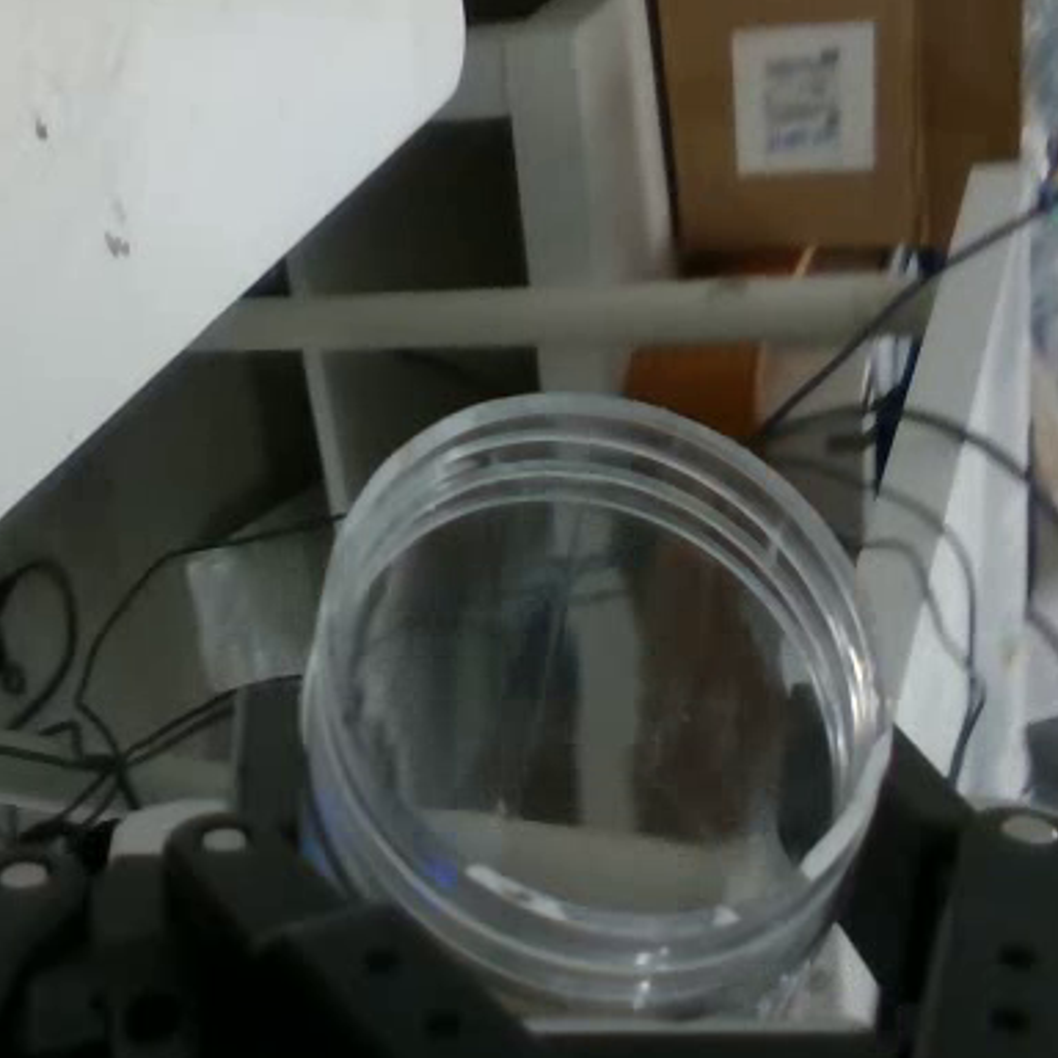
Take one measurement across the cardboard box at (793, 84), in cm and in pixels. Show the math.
Physical size ≈ 23.5 cm
Edge pixels: (665, 89), (1017, 78)
Apparent size = √((1017 - 665)² + (89 - 78)²) = 352 px
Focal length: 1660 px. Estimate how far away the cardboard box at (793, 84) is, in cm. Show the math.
Distance from the camera = focal length · physical size / apparent size = 1660 · 23.5 / 352 = 110.8 cm
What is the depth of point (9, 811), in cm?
130.5
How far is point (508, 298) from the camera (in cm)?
112.5
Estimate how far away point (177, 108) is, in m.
0.52
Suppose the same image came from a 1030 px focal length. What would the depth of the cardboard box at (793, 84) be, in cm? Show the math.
Distance from the camera = focal length · physical size / apparent size = 1030 · 23.5 / 352 = 68.8 cm
